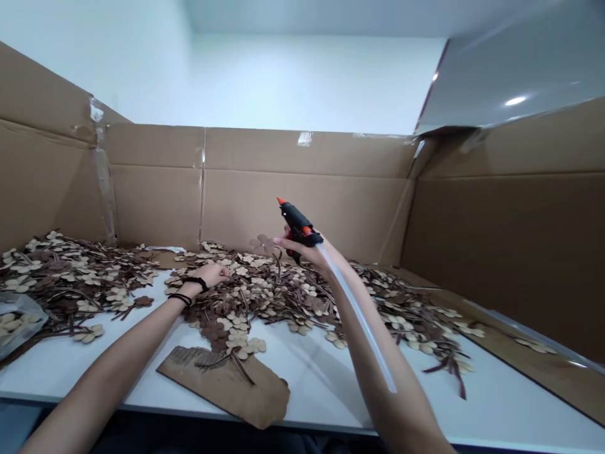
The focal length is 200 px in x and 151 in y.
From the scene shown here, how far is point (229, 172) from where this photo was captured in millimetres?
658

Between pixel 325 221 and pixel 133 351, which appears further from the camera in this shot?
pixel 325 221

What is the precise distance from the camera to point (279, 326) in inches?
17.02

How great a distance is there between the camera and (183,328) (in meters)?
0.339

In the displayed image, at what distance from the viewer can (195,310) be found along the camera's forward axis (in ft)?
1.248

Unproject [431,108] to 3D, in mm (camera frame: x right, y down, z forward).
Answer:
(982, -1292, 2091)

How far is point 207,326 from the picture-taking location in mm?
352

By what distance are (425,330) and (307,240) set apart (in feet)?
1.305

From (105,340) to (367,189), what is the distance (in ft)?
2.987

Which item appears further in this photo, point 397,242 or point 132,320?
point 397,242

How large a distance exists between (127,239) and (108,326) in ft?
1.706

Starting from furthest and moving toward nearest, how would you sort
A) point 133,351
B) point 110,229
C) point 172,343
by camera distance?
point 110,229
point 172,343
point 133,351

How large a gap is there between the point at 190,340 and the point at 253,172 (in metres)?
0.649

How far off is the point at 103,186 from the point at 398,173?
3.434 feet

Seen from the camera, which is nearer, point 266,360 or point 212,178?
point 266,360

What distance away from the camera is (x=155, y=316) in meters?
0.267

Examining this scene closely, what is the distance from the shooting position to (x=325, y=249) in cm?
30.3

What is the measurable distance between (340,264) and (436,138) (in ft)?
2.412

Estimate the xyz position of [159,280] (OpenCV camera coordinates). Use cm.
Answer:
(-39.7, 20.7, 46.9)

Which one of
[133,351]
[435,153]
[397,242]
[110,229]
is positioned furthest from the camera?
[397,242]

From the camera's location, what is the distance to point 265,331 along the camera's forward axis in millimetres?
408

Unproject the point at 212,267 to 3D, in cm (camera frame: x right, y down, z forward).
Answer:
(-21.2, 13.4, 44.5)

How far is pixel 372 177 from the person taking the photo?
2.678 ft
